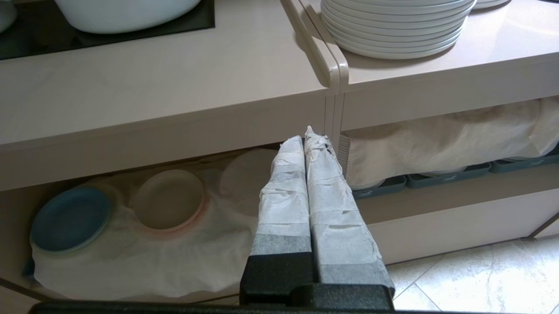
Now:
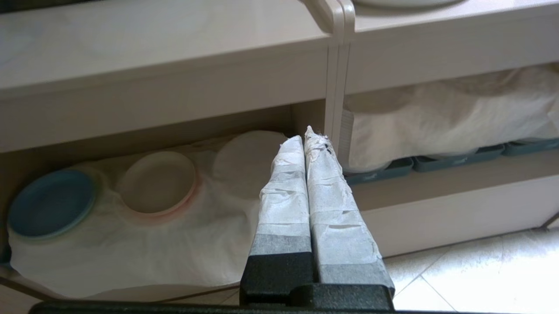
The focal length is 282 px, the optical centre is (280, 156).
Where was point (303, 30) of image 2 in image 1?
[304, 82]
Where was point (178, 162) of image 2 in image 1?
[187, 180]
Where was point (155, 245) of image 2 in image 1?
[167, 258]
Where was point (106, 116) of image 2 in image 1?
[132, 154]
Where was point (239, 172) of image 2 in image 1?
[244, 189]
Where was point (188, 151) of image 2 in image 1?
[195, 169]
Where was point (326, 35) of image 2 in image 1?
[323, 87]
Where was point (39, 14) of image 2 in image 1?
[67, 56]
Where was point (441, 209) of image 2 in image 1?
[433, 223]
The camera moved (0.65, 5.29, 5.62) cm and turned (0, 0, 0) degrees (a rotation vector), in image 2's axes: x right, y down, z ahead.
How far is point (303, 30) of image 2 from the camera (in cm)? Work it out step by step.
Same point in image 1: (304, 82)
Lens distortion: small
With the camera's turn undone = (304, 82) rotated by (0, 0, 0) degrees = (304, 82)
Disparity in y = 82 - 30 = 52 px
Pixels from centre = 82 - 156 = -74 px
Depth = (focal length · move down - pixels from centre · move ahead) / disparity = (282 · 5.29 - (-74) · 5.62) / 52 = (1491.78 - (-415.88)) / 52 = 1907.66 / 52 = 36.7 cm
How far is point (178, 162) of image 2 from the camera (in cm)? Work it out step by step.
Same point in image 1: (187, 180)
Lens distortion: small
With the camera's turn undone = (187, 180) rotated by (0, 0, 0) degrees = (187, 180)
Disparity in y = 180 - 162 = 18 px
Pixels from centre = 180 - 156 = 24 px
Depth = (focal length · move down - pixels from centre · move ahead) / disparity = (282 · 5.29 - 24 · 5.62) / 18 = (1491.78 - 134.88) / 18 = 1356.9 / 18 = 75.4 cm
